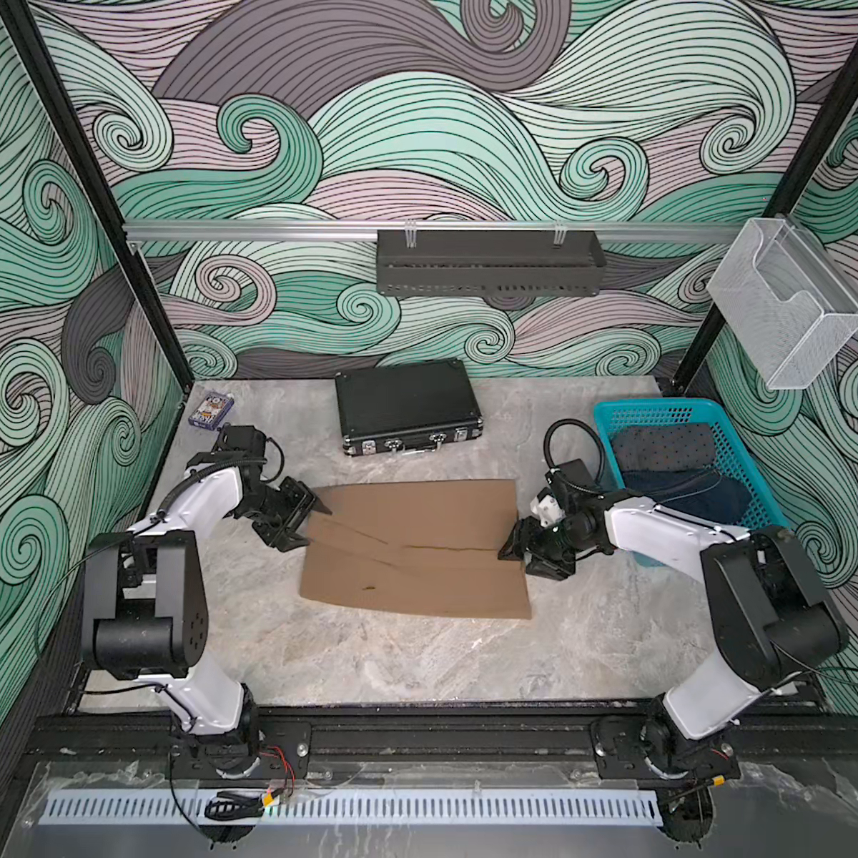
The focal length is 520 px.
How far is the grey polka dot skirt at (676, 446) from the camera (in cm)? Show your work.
Actual span ≈ 15.1 cm
Opposite edges: (637, 446), (715, 446)
Span in pixels = 715 − 637 = 78 px
Depth = focal length × actual span / span in pixels = 520 × 15.1 / 78 = 100.7 cm
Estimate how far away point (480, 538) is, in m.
0.929
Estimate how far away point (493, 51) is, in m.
0.770
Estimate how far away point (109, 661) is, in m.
0.464
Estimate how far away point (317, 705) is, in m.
0.805
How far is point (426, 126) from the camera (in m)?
0.849
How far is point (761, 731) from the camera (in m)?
0.783
